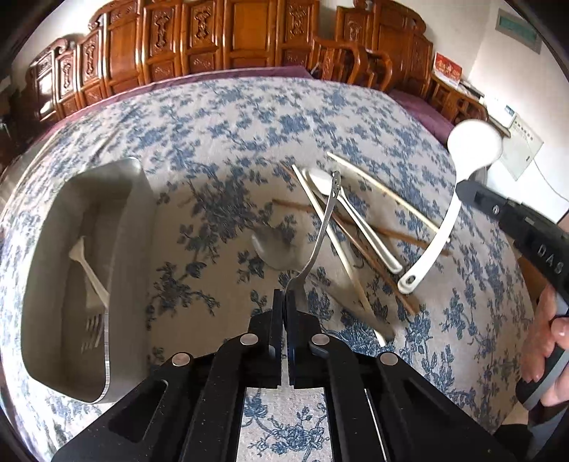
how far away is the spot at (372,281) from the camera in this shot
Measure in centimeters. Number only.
18.1
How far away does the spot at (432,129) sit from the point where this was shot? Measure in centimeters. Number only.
66.8
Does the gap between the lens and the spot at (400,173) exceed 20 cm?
yes
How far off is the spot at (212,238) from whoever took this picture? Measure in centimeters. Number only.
18.9
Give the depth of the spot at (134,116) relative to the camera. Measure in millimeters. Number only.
320
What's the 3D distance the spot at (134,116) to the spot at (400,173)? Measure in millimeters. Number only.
508
